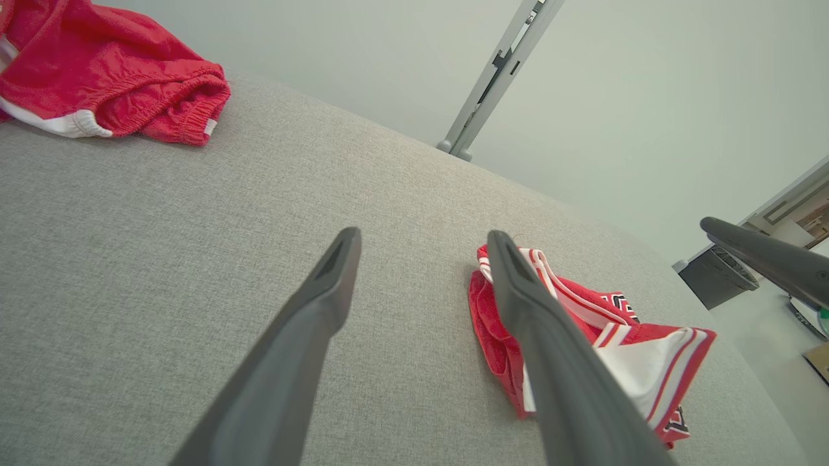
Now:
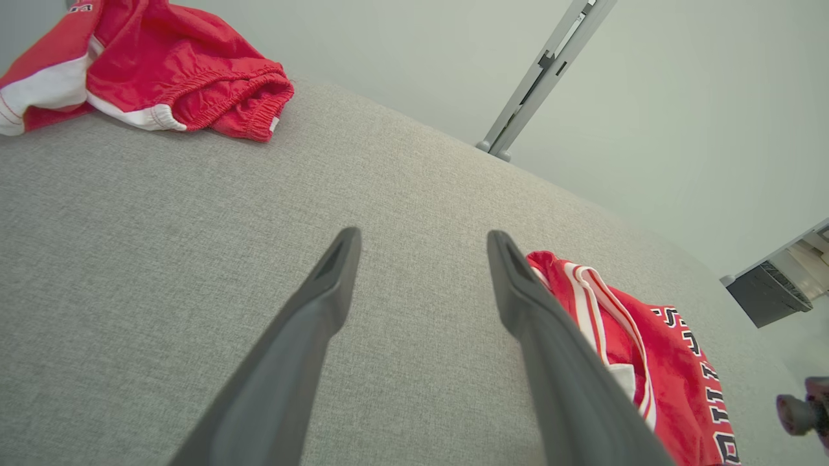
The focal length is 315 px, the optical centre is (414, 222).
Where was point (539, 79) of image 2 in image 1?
[494, 78]
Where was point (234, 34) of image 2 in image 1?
[167, 35]
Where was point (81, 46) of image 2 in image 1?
out of view
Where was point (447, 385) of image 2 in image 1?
[395, 384]
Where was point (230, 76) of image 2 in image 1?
[162, 78]
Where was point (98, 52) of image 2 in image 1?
[12, 56]
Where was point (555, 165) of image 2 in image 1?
[514, 162]
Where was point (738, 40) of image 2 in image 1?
[677, 37]
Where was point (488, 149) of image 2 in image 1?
[450, 148]
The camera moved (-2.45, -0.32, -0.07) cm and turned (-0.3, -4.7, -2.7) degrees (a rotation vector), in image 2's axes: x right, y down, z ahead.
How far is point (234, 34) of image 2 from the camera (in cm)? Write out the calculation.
In image 1: (167, 35)
Lens distortion: too large to triangulate
Estimated depth: about 32.5 cm
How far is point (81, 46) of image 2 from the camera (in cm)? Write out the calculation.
In image 1: out of view, so can't triangulate
Estimated depth: about 21.2 cm
